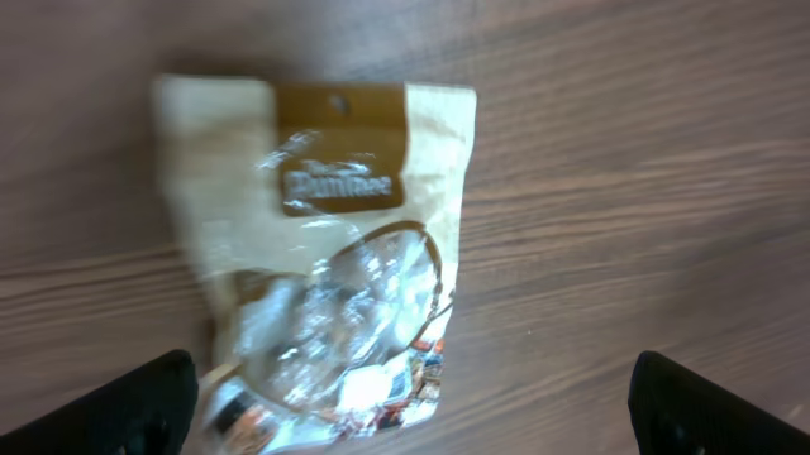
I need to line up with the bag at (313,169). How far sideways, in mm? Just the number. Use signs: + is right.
-45
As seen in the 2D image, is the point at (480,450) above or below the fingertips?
below
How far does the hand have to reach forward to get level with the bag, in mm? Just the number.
120
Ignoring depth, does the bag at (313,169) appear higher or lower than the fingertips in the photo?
higher
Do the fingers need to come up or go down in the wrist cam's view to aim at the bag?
up
